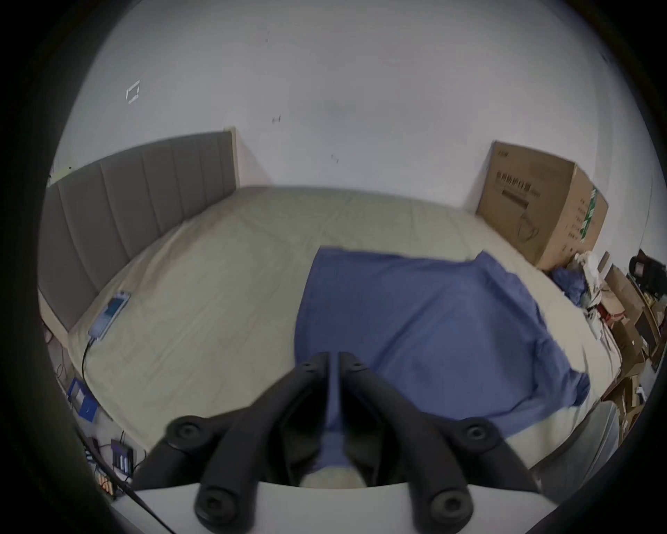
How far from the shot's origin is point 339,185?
3.488ft

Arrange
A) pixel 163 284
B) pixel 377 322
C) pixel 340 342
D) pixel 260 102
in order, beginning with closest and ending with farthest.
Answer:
pixel 340 342 < pixel 377 322 < pixel 163 284 < pixel 260 102

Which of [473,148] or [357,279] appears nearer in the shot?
[357,279]

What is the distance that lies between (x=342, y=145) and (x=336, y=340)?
996mm

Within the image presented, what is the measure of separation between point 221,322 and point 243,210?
553 mm

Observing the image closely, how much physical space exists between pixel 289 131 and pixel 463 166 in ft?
3.324

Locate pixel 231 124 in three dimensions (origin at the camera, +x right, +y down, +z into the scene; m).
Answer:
(-0.603, -0.840, 0.856)

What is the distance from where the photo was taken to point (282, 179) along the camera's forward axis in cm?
106.0

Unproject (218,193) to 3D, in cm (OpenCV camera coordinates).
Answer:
(-59.7, -38.5, 86.3)

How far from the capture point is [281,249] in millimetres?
494

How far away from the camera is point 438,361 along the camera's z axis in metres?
0.264

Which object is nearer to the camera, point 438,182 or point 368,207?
point 368,207

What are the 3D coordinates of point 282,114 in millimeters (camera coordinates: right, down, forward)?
(-276, -831, 832)

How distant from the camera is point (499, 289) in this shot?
1.257ft

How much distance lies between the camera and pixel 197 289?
0.355 meters

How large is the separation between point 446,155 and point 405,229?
0.677 meters

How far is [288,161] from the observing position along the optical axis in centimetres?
99.6

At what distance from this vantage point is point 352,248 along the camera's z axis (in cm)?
51.9

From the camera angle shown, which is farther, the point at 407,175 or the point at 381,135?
the point at 407,175

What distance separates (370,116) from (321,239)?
30.95 inches

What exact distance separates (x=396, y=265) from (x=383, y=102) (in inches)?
35.48

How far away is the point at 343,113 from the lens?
81.8 cm

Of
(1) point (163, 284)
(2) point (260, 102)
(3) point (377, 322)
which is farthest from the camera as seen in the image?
(2) point (260, 102)
